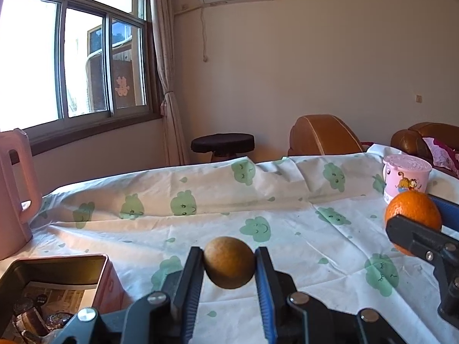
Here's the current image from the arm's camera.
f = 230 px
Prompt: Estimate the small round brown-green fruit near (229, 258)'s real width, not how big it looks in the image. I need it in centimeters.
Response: about 2.4 cm

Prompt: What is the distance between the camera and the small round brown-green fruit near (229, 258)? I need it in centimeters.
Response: about 10.4 cm

